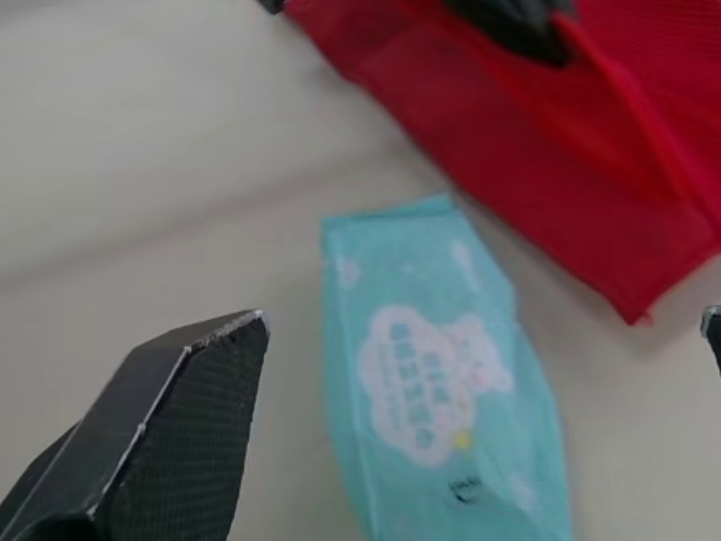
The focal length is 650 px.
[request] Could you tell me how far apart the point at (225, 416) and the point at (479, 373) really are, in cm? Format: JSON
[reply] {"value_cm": 7.4}
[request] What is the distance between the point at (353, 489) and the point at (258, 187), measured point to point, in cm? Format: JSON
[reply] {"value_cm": 10.8}
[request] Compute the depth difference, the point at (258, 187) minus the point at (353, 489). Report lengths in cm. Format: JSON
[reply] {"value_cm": 7.5}
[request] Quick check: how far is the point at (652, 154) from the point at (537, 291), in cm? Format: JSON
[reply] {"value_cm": 5.8}
